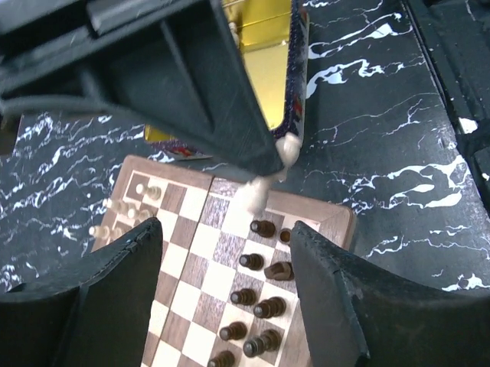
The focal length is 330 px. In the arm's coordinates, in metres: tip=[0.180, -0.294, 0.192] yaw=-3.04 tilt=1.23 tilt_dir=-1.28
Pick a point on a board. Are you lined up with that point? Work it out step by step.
Board: pixel (208, 236)
Going straight down, the gripper lands at: (319, 259)
Offset right in the image ≈ -0.103 m
Offset up in the image ≈ 0.026 m
Image right, in the arm's axes = (cos(yaw), sin(yaw)) = (cos(-3.04), sin(-3.04)) = (-0.995, -0.101)
Image up, in the arm's axes = (-sin(yaw), cos(yaw)) = (0.101, -0.995)
Move = offset right × image right + offset up × image up = -0.103 × (-0.995, -0.101) + 0.026 × (0.101, -0.995) = (0.105, -0.015) m
New position = tip + move = (0.180, -0.294) + (0.105, -0.015) = (0.285, -0.309) m
Distance to move = √(0.105² + (-0.015)²) = 0.106 m
Lined up (within 0.02 m)? 0.106 ≥ 0.02, so no
